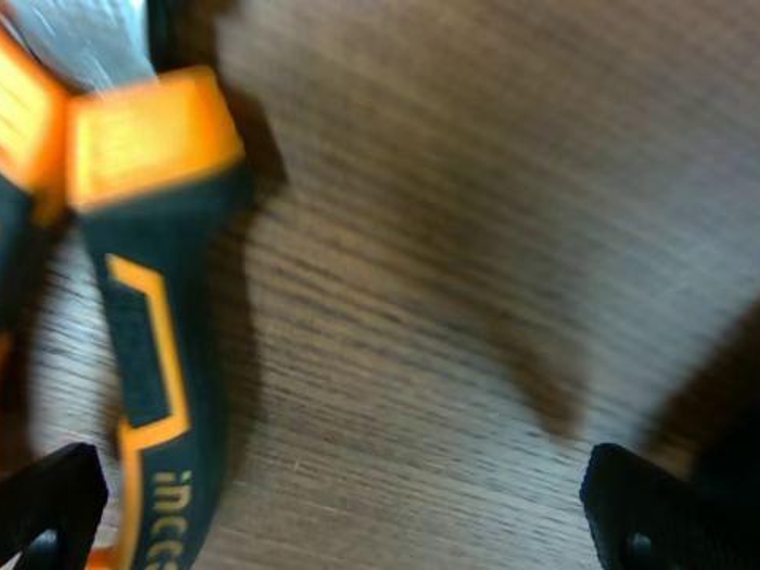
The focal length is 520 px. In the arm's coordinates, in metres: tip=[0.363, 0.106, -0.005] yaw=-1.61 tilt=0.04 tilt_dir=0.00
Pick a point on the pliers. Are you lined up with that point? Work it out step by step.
Pliers: pixel (27, 151)
Where the gripper would land: (344, 442)
Offset right in the image: about -0.037 m
Offset up in the image: about 0.060 m
Image right, in the arm's axes = (cos(yaw), sin(yaw)) = (cos(-1.61), sin(-1.61)) = (-0.039, -0.999)
Image up, in the arm's axes = (-sin(yaw), cos(yaw)) = (0.999, -0.039)
Move = offset right * image right + offset up * image up = -0.037 * (-0.039, -0.999) + 0.060 * (0.999, -0.039) = (0.061, 0.035) m
Target = tip + move = (0.363, 0.106) + (0.061, 0.035) = (0.424, 0.141) m
Distance to move = sqrt(0.061^2 + 0.035^2) = 0.070 m
Lined up (within 0.02 m)? 0.070 >= 0.02, so no
